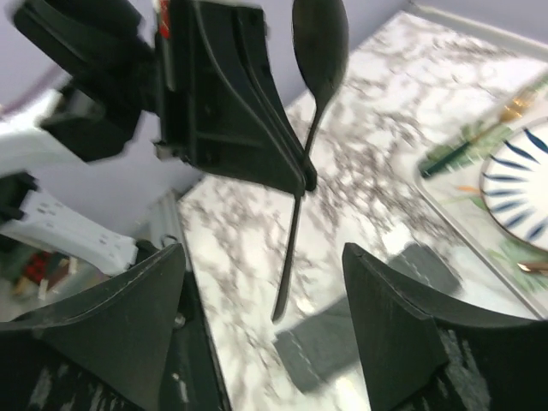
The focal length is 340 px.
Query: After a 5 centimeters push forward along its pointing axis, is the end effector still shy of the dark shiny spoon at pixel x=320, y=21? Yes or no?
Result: Yes
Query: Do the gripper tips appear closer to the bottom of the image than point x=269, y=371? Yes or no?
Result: No
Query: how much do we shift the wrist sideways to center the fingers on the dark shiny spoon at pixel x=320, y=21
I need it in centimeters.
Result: right by 2.6
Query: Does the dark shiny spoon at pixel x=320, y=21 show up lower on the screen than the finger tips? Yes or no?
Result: No
